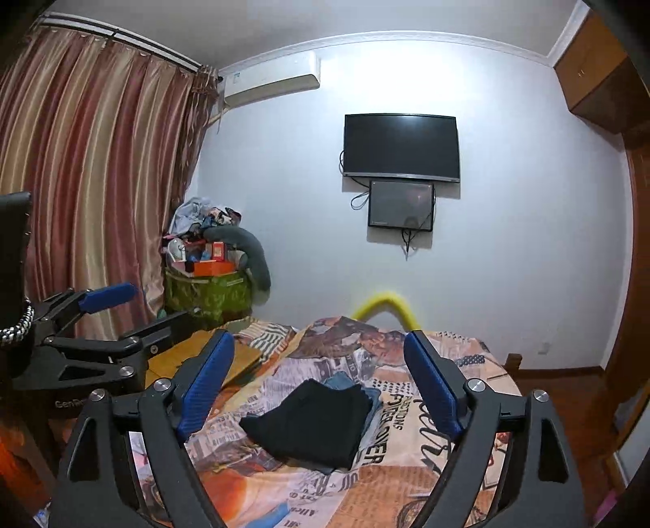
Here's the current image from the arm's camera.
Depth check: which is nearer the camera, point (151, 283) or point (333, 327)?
point (333, 327)
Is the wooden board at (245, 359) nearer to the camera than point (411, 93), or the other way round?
the wooden board at (245, 359)
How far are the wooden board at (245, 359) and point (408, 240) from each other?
3.7 ft
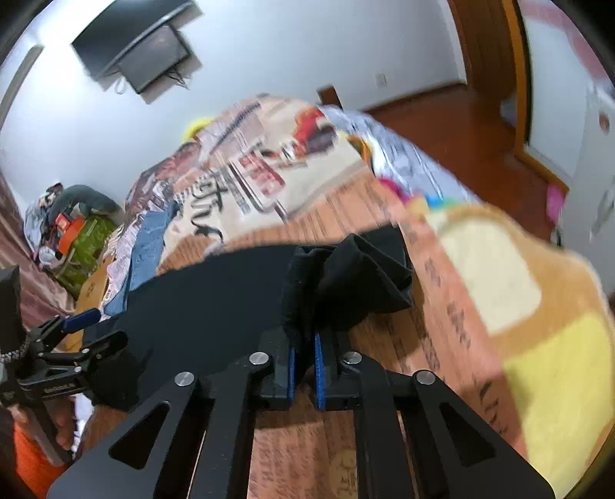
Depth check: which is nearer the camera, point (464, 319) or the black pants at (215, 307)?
point (464, 319)
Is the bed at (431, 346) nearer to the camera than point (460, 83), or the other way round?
the bed at (431, 346)
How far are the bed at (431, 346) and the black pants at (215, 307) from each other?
0.6 ft
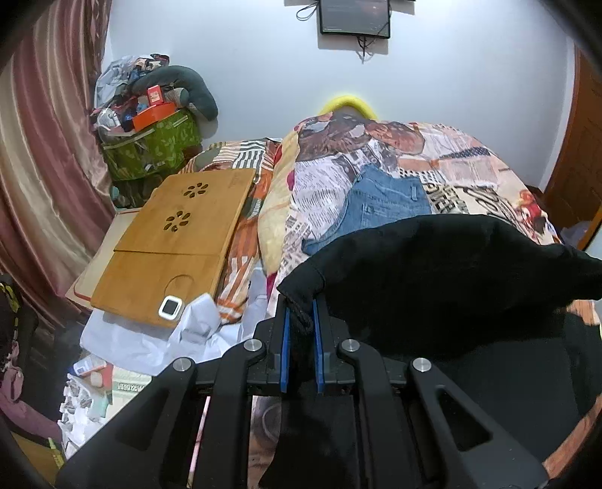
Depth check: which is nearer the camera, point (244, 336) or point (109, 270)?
point (244, 336)
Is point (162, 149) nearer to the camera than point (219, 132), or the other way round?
point (162, 149)
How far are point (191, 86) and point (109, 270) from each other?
3.9 ft
